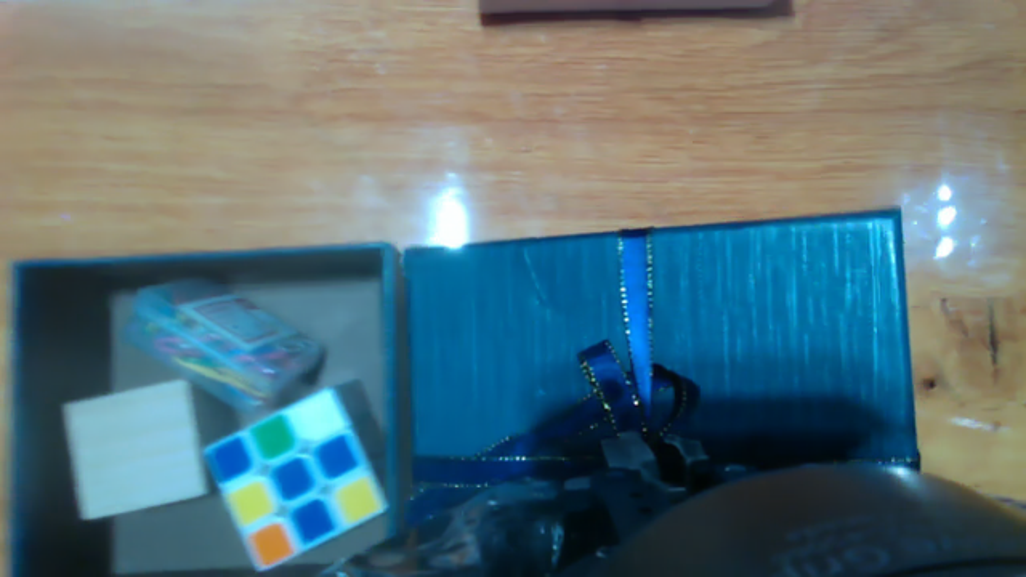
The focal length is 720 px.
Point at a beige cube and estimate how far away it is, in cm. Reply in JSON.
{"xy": [137, 449], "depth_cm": 29.6}
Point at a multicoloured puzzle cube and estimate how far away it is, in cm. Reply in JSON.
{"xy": [297, 478], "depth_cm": 29.2}
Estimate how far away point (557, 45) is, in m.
0.366
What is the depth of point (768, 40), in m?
0.370
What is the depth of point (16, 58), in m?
0.355
